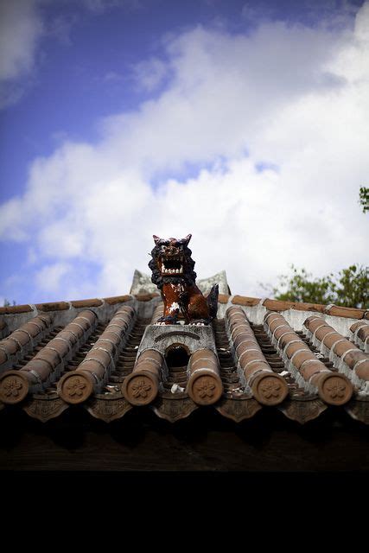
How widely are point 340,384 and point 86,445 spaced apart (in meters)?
1.87

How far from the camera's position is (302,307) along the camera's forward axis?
7.27 meters

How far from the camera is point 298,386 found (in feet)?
14.9

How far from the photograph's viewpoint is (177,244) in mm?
6117

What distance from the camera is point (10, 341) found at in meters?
5.84

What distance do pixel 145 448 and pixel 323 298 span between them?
16581mm

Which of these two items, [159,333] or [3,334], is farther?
[3,334]

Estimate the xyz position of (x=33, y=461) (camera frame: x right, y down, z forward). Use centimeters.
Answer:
(-111, 136, 396)

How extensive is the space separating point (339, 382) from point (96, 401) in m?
1.69

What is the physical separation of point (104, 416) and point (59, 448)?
20.2 inches

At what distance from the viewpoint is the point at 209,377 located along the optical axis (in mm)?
3764

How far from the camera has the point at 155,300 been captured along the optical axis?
28.4 feet

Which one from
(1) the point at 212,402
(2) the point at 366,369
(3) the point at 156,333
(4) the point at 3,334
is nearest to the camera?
(1) the point at 212,402

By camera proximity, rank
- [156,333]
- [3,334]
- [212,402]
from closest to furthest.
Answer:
[212,402], [156,333], [3,334]

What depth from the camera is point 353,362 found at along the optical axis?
473 centimetres

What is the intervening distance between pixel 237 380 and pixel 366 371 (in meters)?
1.13

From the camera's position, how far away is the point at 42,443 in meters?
3.97

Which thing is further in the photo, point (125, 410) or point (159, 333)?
point (159, 333)

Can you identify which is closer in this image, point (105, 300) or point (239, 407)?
point (239, 407)

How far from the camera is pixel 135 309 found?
841 centimetres

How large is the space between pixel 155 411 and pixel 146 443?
1.09 feet

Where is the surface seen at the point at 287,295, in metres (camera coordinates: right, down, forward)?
(4.00, 0.72, 20.94)

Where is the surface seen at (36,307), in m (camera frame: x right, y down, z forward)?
(-2.05, 0.43, 7.47)
